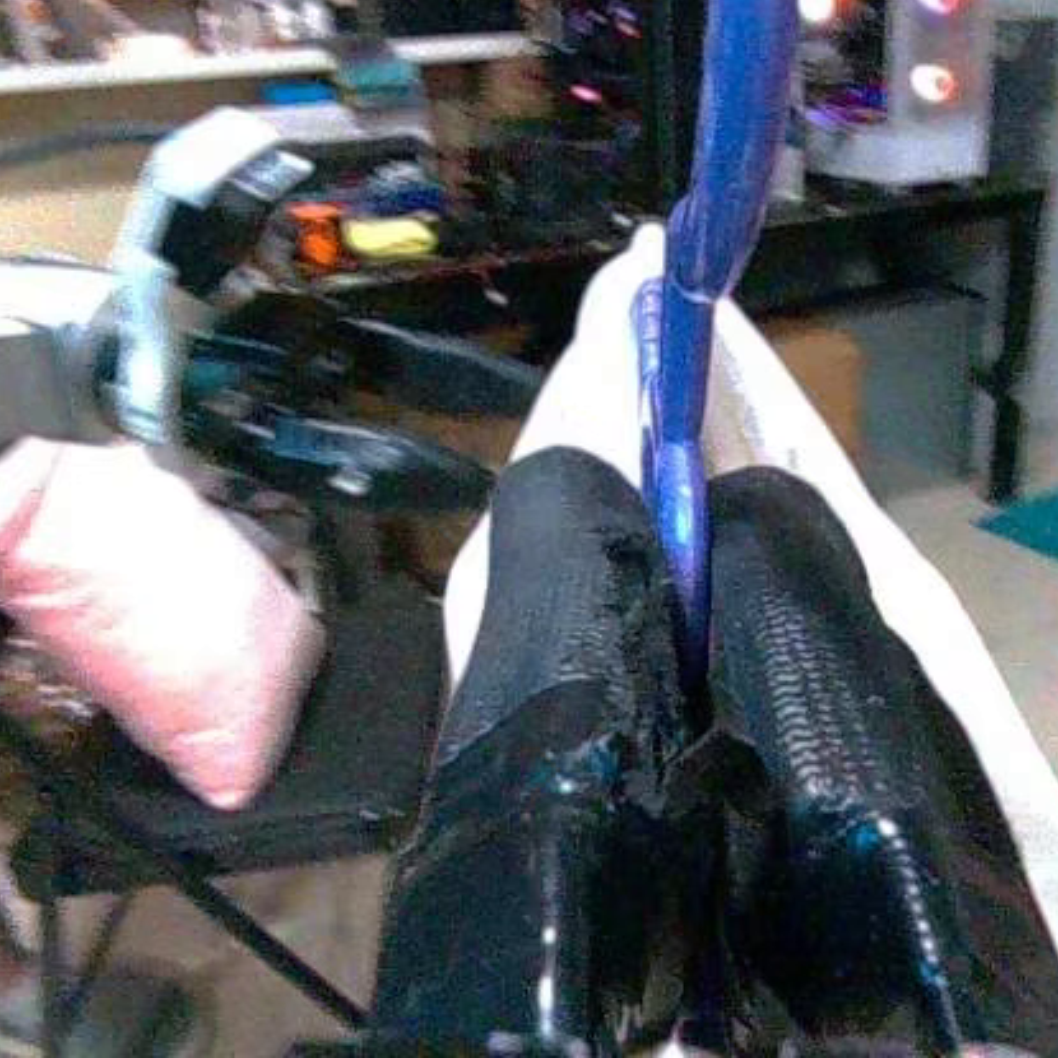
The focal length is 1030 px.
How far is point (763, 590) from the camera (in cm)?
7.5
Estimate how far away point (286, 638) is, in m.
0.996
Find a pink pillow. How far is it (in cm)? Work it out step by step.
Location: (95, 546)
Endpoints: (56, 662), (203, 499)
Span in the image = sqrt((203 - 56)^2 + (662 - 499)^2) = 219 px
Physical span ≈ 18.6 cm
Distance from the camera = focal length * physical span / span in the image = 1030 * 18.6 / 219 = 87.5 cm
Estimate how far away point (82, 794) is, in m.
0.851
